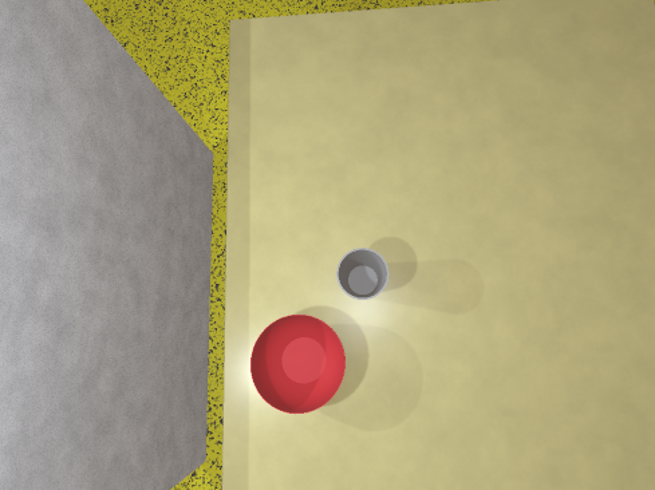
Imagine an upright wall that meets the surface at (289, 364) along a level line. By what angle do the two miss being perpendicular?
1 deg
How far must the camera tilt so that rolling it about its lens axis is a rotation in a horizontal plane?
12 deg
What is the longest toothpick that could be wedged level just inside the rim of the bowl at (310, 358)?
0.144 meters
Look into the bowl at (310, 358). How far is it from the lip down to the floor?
0.070 meters
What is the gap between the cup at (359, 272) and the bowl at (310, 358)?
0.056 meters
